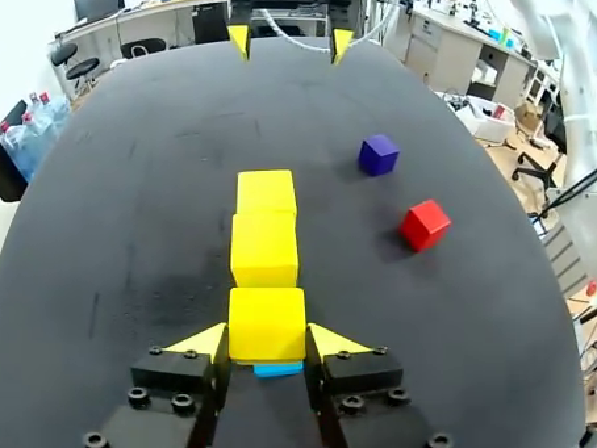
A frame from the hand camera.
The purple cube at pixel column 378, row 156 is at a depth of 25.7 cm.
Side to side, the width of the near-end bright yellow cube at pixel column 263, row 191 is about 3.0 cm.
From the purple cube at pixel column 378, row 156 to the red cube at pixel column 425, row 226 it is 9.0 cm.
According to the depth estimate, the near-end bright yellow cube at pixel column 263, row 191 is 14.7 cm from the camera.
